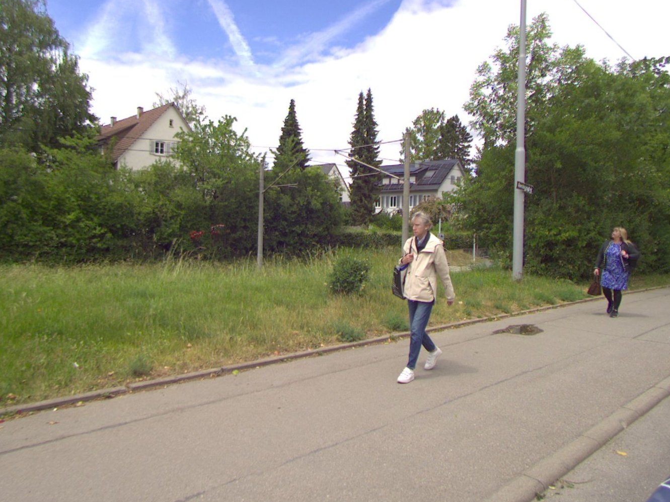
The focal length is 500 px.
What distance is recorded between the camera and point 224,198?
31563 millimetres

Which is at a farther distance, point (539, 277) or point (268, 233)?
point (268, 233)

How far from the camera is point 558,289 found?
1259 centimetres

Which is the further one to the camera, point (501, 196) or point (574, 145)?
point (501, 196)

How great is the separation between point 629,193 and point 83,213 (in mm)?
25489

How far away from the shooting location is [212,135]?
31.4 metres

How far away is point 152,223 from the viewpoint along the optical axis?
29229 millimetres

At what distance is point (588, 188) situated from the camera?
615 inches

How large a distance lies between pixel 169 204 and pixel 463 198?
691 inches

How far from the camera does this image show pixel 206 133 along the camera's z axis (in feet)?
102

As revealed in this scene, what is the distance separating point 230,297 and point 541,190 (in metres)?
12.6

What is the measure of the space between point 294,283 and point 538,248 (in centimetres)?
927

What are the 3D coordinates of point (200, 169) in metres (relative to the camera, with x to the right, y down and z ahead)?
(-8.55, -4.97, 30.76)

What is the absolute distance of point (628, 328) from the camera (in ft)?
28.5

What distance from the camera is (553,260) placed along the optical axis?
15.5 m

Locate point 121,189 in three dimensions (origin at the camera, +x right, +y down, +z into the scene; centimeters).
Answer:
(-1218, -334, 2723)

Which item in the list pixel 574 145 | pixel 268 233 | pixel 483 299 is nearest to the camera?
pixel 483 299

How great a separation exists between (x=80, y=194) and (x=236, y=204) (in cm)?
919

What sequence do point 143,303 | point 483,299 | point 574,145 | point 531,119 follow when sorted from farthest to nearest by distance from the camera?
point 531,119 → point 574,145 → point 483,299 → point 143,303

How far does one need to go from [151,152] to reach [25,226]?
1884cm

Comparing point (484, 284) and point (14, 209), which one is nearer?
point (484, 284)

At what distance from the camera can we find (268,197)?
35.0 m

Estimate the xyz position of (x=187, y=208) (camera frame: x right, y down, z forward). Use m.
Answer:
(-9.01, -2.50, 29.59)
